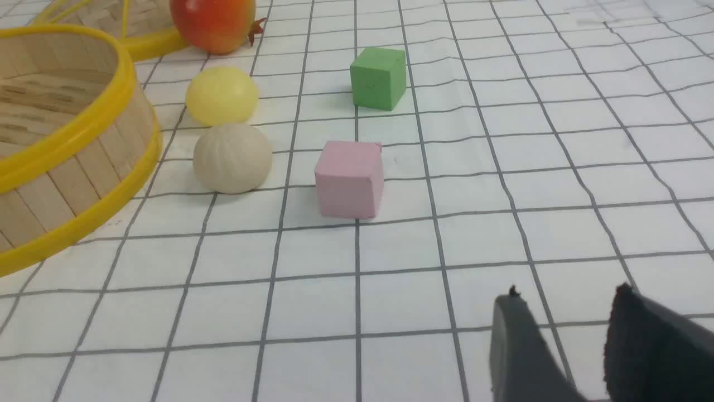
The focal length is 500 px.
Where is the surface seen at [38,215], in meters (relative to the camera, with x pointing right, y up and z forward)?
(-0.193, -0.003, 0.298)

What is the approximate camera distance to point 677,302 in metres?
0.25

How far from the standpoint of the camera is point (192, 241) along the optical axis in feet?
1.03

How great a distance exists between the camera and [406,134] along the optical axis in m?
0.38

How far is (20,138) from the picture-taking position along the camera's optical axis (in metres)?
0.37

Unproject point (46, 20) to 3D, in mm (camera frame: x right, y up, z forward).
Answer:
(-339, 200, 535)

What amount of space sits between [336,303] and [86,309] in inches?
5.54

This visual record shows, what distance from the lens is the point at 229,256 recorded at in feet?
1.00

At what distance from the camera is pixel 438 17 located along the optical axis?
0.51m

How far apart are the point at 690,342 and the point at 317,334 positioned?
19.4 centimetres

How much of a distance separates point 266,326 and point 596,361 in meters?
0.16

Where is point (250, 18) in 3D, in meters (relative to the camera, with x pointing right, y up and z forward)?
(-0.112, 0.183, 0.484)

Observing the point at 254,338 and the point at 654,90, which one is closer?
the point at 254,338

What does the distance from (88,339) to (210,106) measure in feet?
0.62

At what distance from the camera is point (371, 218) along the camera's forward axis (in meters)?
0.32

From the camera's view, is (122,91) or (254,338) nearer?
(254,338)

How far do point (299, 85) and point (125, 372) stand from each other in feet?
0.91

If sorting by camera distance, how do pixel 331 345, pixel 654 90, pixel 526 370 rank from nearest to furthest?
1. pixel 526 370
2. pixel 331 345
3. pixel 654 90

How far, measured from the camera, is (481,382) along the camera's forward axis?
0.765 ft

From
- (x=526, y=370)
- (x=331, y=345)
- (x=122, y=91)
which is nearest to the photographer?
(x=526, y=370)

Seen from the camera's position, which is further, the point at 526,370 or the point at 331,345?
the point at 331,345

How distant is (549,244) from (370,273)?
0.10m

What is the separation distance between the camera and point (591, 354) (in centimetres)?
23.7
